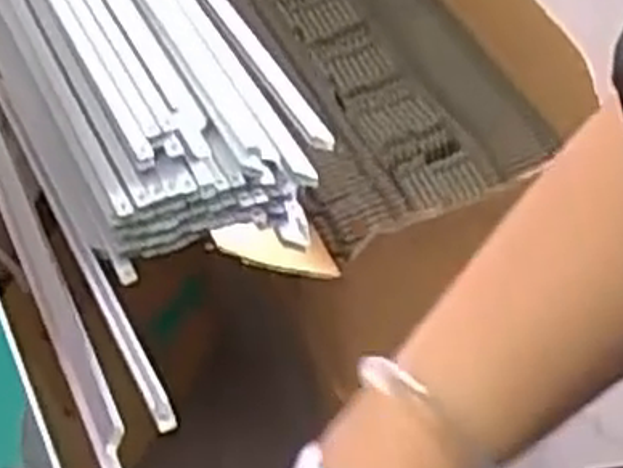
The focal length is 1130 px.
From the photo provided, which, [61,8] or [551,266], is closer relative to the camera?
[551,266]

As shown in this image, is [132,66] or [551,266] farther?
[132,66]

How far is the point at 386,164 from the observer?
1.03 m

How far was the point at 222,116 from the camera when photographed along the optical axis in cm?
74.4

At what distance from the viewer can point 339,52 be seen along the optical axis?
114.5 cm

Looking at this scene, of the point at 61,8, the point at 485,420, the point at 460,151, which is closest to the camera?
the point at 485,420

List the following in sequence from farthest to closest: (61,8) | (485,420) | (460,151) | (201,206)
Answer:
(460,151) > (61,8) > (201,206) > (485,420)

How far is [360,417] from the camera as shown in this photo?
0.46 metres

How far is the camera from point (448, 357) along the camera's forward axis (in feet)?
1.47

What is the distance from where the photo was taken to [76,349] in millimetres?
701

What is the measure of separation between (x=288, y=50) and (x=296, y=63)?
21mm

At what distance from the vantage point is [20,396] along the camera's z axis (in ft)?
1.48

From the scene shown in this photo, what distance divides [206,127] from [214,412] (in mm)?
666

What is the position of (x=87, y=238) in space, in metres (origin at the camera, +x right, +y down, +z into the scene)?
(-0.141, 0.003, 0.729)

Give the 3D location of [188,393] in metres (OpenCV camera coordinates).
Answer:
(-0.139, 0.181, 1.321)

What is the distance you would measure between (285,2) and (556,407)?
80.5cm

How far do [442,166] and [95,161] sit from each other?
0.39 meters

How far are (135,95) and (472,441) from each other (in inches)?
14.66

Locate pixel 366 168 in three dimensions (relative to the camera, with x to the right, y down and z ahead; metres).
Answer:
(0.051, -0.060, 1.025)

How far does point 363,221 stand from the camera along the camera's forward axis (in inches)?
38.95

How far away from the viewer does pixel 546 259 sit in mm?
463

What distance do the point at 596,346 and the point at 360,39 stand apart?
0.75m

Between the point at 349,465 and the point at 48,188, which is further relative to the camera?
the point at 48,188
